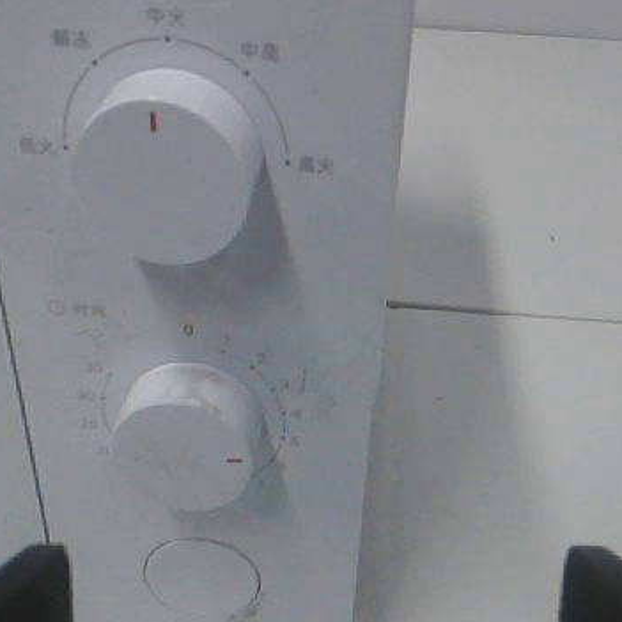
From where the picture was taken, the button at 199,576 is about 0.27 m away.
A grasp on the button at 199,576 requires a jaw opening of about 0.04 m.
